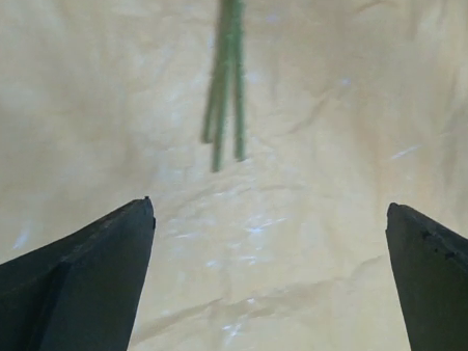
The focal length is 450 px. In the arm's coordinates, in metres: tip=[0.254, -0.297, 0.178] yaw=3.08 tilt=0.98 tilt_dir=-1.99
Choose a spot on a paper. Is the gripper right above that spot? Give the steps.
Paper: pixel (27, 18)
Where the gripper would land: (154, 184)
Error right in the picture ~ -0.074 m
Error up in the picture ~ 0.091 m
Picture right, in the arm's axes = (cos(yaw), sin(yaw)) = (cos(3.08), sin(3.08)) = (-0.998, 0.062)
Picture up, in the arm's axes = (-sin(yaw), cos(yaw)) = (-0.062, -0.998)
Move = error right * picture right + error up * picture up = -0.074 * (-0.998, 0.062) + 0.091 * (-0.062, -0.998) = (0.068, -0.095) m
New position = tip + move = (0.254, -0.297) + (0.068, -0.095) = (0.322, -0.392) m
Length of the move = sqrt(0.068**2 + (-0.095)**2) = 0.117 m
Lined up (within 0.02 m)? 0.117 >= 0.02, so no
